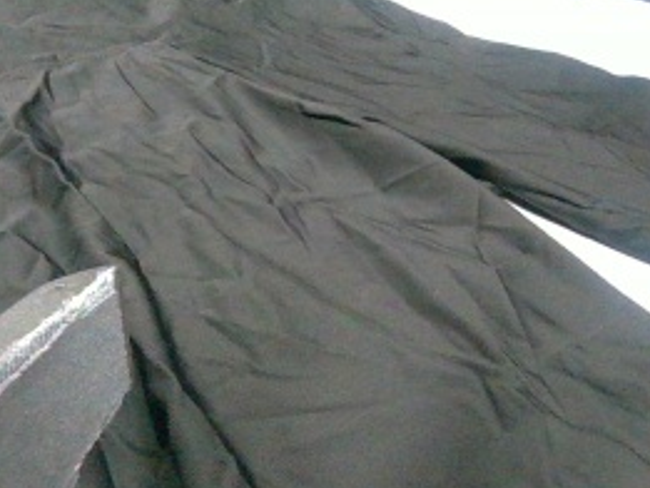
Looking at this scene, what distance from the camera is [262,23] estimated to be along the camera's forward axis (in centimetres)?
34.7

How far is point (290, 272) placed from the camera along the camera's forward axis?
19.3cm

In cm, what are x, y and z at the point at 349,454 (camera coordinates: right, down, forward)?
(0.7, 5.7, 14.6)

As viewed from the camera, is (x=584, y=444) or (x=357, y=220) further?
(x=357, y=220)

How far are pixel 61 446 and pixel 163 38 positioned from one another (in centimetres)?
28.1

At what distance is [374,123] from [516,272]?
9.7 centimetres

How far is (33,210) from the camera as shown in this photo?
19.7 centimetres

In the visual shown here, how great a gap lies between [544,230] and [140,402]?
16.4cm

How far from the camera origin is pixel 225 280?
18.8 cm

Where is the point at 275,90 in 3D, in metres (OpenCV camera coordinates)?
(-0.025, -0.077, 0.273)

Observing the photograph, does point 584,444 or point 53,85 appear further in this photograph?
point 53,85

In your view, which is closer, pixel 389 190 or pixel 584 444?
pixel 584 444

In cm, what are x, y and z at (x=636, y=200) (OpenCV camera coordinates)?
(14.9, -2.1, 25.3)

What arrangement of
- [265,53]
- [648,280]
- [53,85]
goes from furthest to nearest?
[265,53] → [53,85] → [648,280]

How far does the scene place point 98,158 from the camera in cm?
22.6

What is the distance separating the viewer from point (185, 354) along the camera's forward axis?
0.16 metres

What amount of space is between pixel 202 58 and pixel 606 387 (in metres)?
0.25

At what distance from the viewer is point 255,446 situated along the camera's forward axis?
0.15 metres

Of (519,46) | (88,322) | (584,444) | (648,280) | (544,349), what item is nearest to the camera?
(88,322)

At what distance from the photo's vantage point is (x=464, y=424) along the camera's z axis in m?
0.15

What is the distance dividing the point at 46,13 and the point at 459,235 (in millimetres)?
276

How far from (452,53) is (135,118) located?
207 mm

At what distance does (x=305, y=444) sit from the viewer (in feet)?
0.48
